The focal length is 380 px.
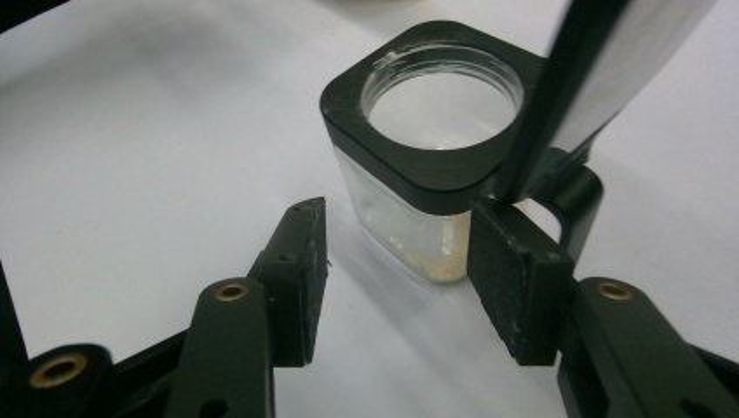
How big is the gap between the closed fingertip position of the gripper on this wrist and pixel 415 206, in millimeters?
18

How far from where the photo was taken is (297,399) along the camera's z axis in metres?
0.165

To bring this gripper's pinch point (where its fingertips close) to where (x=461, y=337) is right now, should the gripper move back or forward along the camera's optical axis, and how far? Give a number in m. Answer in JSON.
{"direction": "forward", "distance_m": 0.055}

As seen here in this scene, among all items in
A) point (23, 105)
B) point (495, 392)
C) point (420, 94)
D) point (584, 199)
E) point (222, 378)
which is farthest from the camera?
point (23, 105)

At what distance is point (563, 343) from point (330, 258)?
0.142m

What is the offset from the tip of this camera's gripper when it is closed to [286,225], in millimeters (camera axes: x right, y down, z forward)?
(-29, -2, -21)

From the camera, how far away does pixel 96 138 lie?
289 millimetres

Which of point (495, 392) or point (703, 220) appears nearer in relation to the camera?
point (495, 392)

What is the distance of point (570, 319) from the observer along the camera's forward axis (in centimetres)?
6.8

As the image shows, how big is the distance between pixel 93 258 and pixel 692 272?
1.039 feet

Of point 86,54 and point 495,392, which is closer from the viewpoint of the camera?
point 495,392

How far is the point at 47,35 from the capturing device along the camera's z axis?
38.5 cm

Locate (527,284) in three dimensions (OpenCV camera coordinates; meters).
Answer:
(0.030, 0.014, 0.071)

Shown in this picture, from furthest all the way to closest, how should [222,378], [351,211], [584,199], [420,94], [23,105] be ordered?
[23,105] > [351,211] > [420,94] > [584,199] > [222,378]

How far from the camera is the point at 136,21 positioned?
1.229 feet

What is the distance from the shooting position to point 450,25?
0.512 feet

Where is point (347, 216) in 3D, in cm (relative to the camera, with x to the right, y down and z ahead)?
(-1.2, 0.5, 21.3)

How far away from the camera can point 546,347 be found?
75 mm

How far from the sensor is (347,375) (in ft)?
0.547

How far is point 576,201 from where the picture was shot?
4.56 inches

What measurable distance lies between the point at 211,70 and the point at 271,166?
0.423 ft

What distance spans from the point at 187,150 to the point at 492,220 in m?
0.241

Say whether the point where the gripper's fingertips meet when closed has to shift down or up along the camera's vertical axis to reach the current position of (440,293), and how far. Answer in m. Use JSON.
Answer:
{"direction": "down", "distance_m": 0.034}

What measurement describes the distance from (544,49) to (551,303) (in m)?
0.248

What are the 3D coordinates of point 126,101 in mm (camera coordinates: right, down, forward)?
(-198, -87, 308)

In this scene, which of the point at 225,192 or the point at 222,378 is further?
the point at 225,192

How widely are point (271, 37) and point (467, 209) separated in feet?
0.908
